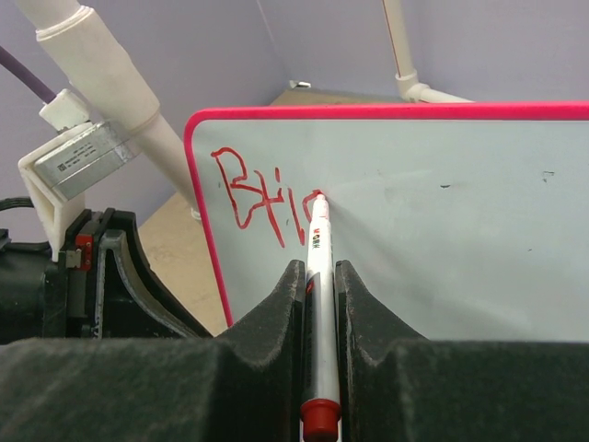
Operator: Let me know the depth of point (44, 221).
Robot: Roughly 0.208 m.
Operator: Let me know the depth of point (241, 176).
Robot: Roughly 0.239 m.
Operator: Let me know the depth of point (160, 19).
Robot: Roughly 0.634 m.
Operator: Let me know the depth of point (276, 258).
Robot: Roughly 0.250 m.
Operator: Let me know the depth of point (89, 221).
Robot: Roughly 0.248 m.
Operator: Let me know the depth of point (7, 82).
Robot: Roughly 0.519 m.
